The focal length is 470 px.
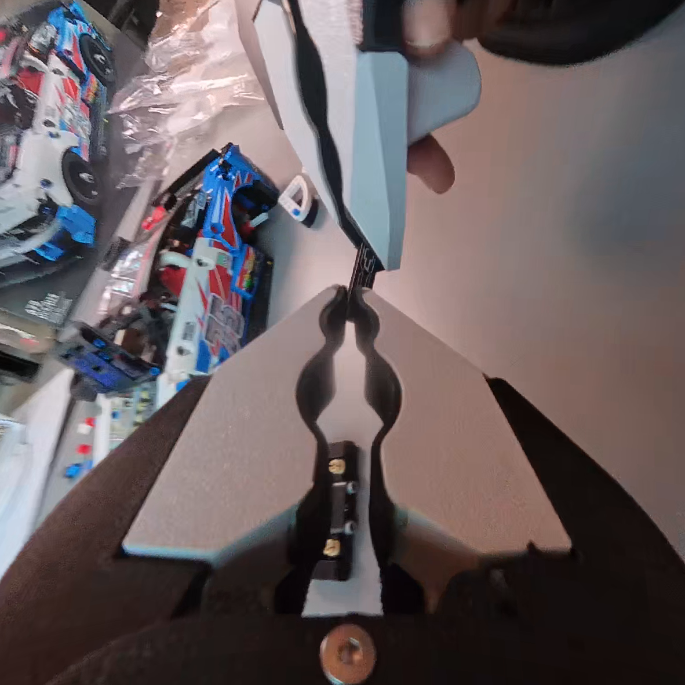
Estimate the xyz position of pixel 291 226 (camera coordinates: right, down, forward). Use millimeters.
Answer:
(-36, -84, 333)

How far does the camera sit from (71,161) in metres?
0.583

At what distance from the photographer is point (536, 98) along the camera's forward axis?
224 millimetres

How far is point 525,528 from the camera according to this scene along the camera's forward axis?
0.067 metres

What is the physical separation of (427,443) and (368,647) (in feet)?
0.116

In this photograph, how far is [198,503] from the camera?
2.81 inches

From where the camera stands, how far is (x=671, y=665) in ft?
0.173

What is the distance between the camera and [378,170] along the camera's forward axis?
142 mm

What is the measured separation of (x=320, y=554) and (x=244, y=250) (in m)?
0.200

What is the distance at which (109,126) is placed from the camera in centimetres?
60.5

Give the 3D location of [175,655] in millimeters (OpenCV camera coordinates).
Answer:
(-18, 33, 51)

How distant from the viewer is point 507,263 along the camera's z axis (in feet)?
0.656

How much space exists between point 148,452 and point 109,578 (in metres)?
0.021

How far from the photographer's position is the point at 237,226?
0.338m

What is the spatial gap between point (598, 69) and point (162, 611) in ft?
0.838

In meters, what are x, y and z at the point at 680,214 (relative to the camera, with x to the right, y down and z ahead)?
(0.118, -0.045, 0.160)
